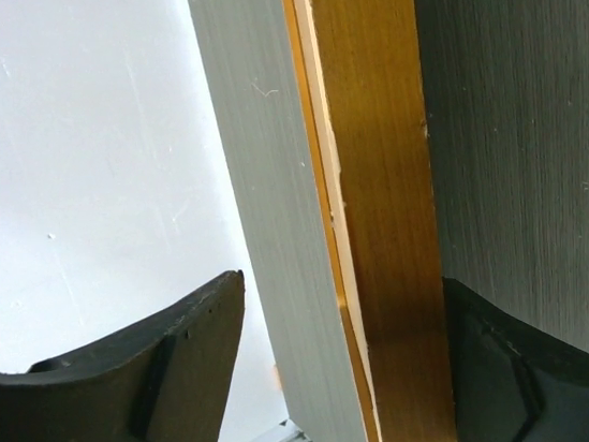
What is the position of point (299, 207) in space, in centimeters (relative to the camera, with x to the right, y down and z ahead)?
(0.8, -1.5, 52.0)

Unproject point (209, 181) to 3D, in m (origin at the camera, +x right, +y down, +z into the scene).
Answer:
(-0.120, -0.057, 0.689)

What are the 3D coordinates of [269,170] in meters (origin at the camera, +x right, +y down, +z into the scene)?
(-0.027, -0.061, 0.556)

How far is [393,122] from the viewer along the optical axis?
0.09m

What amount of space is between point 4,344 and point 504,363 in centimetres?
66.5

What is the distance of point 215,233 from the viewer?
2.322 feet

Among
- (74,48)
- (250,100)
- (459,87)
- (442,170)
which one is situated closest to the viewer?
(459,87)

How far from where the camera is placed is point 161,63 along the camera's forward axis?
626 millimetres

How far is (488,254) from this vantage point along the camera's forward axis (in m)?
0.30

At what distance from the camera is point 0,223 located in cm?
57.6

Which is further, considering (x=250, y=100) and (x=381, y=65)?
(x=250, y=100)

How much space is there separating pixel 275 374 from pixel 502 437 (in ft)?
2.53

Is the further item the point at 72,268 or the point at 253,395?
the point at 253,395

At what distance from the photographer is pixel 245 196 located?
0.65 metres

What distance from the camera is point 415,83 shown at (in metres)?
0.09

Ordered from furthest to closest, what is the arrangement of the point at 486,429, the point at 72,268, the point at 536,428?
the point at 72,268 → the point at 486,429 → the point at 536,428

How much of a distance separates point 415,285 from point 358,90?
44mm

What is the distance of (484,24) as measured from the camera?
0.25 meters

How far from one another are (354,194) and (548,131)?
193mm

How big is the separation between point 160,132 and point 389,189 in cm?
59.1

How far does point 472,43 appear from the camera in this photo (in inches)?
10.25

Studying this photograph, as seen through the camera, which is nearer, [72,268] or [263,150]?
[263,150]

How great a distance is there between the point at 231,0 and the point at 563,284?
1.404 feet
